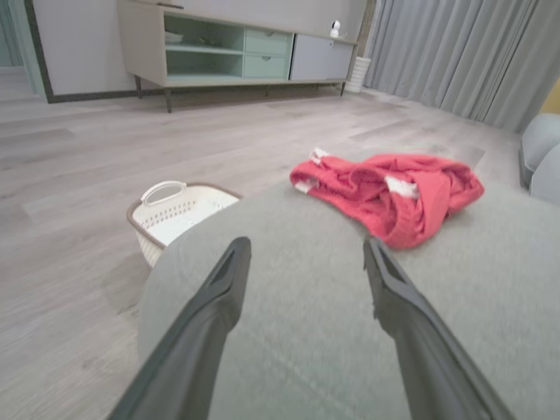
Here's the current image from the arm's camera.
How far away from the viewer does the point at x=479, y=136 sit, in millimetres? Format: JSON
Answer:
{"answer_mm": 2386}
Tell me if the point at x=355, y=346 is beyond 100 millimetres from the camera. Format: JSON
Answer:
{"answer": true}
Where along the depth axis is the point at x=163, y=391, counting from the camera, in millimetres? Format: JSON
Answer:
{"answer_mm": 54}
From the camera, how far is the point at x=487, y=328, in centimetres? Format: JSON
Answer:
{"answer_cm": 18.9}
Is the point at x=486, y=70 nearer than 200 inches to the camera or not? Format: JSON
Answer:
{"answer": true}
